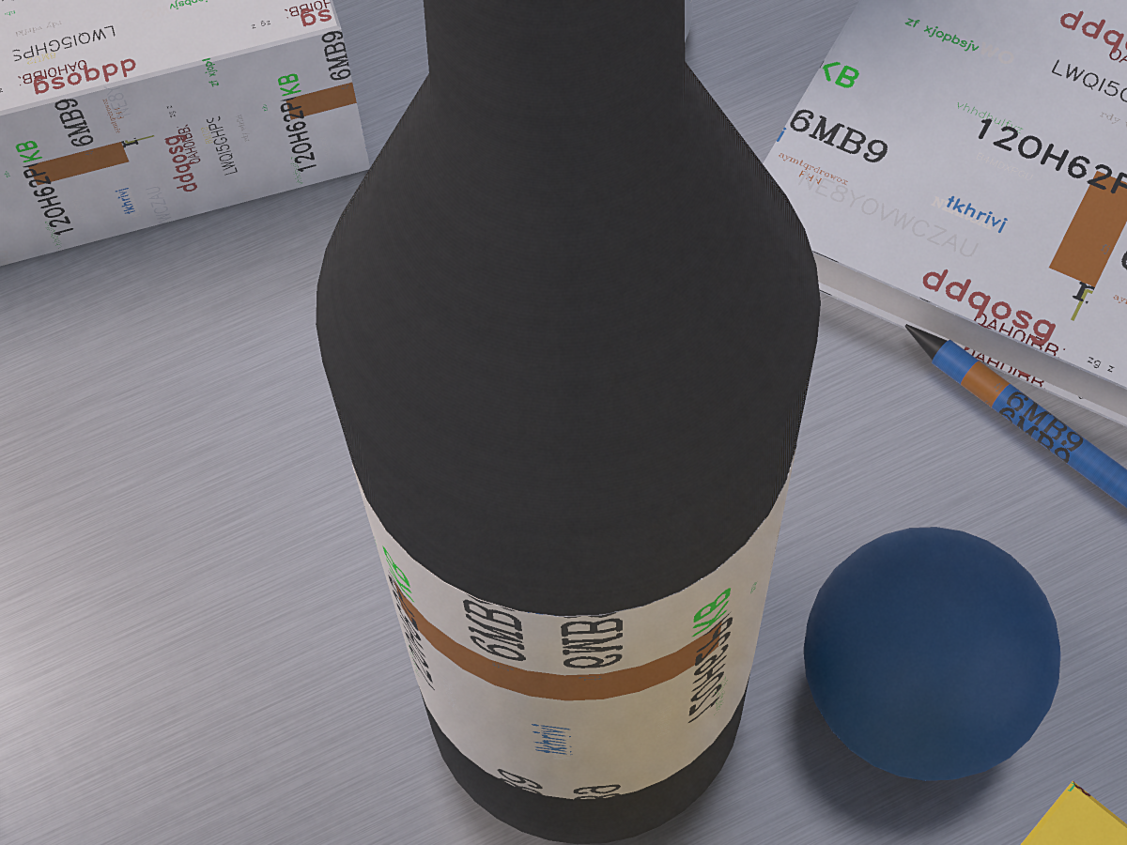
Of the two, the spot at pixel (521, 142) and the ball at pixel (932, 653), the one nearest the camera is the spot at pixel (521, 142).
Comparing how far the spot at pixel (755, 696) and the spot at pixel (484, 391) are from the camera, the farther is the spot at pixel (755, 696).
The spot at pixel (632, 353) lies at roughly 9.6 inches from the camera.
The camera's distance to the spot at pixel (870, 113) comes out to 19.5 inches.
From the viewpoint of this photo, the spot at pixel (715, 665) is 13.6 inches away.
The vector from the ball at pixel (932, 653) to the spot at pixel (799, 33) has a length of 8.4 inches.
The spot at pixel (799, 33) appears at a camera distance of 20.9 inches.
